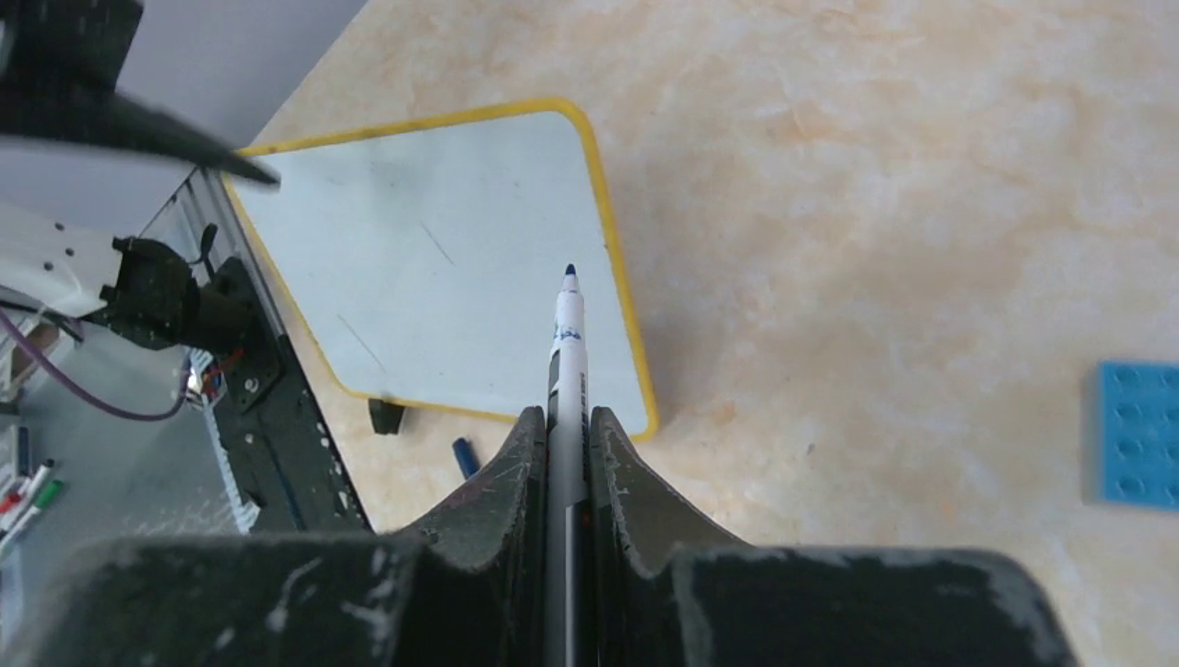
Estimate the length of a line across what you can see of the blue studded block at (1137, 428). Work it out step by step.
True span: about 6.1 cm
Endpoints: (1137, 363), (1137, 503)
Span in the image = 503 - 363 = 140 px
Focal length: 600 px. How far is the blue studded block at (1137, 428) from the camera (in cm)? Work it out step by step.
Distance = focal length * true span / span in the image = 600 * 6.1 / 140 = 26.1 cm
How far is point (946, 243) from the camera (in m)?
0.353
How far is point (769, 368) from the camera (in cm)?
38.1
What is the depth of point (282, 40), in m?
0.757
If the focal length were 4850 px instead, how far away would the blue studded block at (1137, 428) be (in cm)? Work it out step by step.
Distance = focal length * true span / span in the image = 4850 * 6.1 / 140 = 211.3 cm
